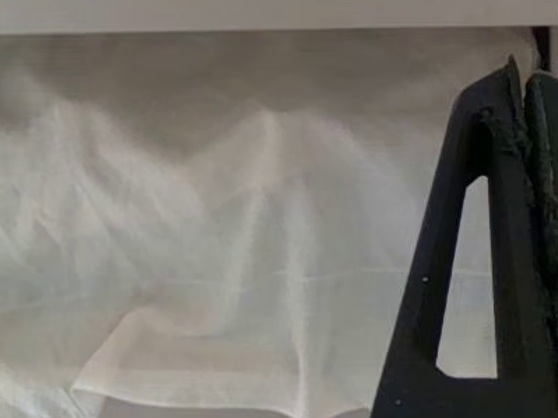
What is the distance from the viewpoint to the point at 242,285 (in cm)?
83.7

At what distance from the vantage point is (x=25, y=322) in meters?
0.940

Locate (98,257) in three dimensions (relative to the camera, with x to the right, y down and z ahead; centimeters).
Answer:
(-16.2, 4.3, 89.3)

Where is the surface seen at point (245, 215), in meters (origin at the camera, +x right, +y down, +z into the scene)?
(-0.027, 0.004, 0.808)

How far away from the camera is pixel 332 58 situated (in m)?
0.791

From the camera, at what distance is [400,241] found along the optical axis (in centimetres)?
80.2

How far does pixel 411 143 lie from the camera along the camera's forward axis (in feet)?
2.511

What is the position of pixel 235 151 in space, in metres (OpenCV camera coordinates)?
(-0.034, -0.050, 0.789)

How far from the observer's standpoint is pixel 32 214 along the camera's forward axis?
88.4 centimetres

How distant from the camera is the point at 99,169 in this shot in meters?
0.834

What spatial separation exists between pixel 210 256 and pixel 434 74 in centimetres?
25.6

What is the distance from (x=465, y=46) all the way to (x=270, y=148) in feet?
0.618

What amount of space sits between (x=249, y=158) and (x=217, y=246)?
94mm

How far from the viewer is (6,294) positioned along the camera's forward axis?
936 mm

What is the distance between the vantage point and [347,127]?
0.764 metres

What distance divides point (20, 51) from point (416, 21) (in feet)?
1.571
